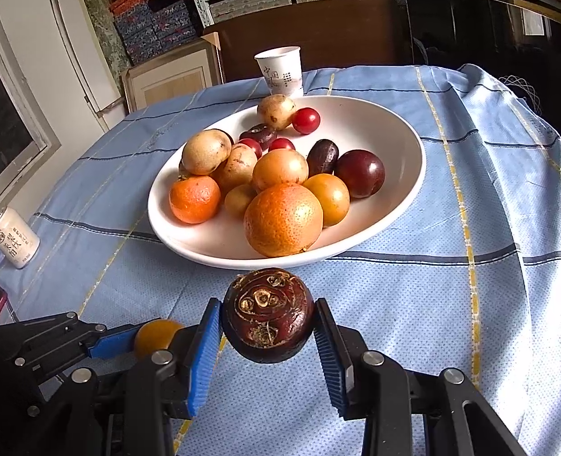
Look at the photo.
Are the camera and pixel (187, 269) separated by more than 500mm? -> No
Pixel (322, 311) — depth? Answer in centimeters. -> 10.8cm
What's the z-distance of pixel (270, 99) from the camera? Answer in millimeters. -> 299mm
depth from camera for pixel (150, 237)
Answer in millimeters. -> 255mm
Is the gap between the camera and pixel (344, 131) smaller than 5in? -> No
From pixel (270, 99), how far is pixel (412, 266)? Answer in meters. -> 0.239m
